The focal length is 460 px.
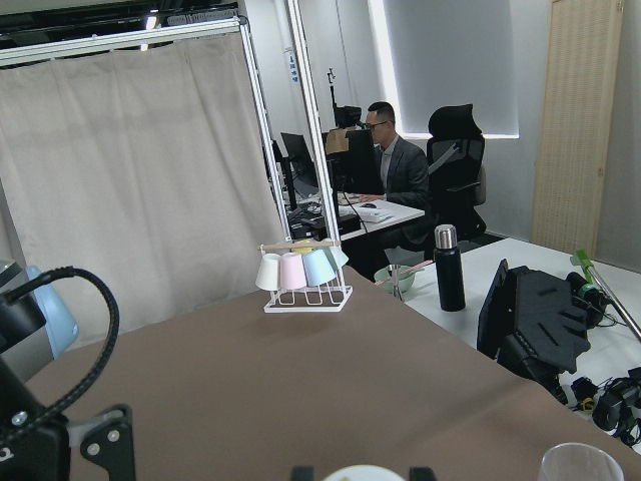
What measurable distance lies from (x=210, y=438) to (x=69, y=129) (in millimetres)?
1399

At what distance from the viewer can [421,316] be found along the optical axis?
1.115 meters

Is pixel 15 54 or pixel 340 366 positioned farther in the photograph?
pixel 15 54

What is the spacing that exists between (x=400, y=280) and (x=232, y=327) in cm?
54.4

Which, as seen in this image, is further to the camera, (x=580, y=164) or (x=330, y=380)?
(x=580, y=164)

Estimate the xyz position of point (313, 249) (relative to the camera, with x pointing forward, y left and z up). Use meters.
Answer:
(1.258, 0.021, -0.027)

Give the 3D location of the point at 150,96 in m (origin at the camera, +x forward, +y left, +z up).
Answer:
(1.813, 0.669, 0.557)

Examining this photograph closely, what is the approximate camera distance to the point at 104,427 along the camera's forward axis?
22.5 cm

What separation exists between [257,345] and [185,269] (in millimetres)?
950

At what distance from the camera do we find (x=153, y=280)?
1929 mm

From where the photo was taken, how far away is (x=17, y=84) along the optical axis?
1.663 meters

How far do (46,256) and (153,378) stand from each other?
1011mm

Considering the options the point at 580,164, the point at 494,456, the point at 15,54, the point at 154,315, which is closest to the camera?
the point at 494,456

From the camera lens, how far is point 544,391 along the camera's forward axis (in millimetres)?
777

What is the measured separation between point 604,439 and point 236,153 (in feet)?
5.323

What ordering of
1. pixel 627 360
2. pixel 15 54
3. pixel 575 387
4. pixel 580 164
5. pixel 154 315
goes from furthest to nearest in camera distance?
pixel 580 164 → pixel 154 315 → pixel 15 54 → pixel 627 360 → pixel 575 387

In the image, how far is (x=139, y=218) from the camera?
1.865 meters

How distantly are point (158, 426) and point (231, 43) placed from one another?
151.4 centimetres

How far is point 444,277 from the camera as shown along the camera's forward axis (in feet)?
4.260

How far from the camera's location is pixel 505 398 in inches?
31.07

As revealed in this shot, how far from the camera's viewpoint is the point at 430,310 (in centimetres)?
135.3

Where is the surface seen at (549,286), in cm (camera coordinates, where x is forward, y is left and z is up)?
(100.8, -49.5, -10.3)

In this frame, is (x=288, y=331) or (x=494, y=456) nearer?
(x=494, y=456)
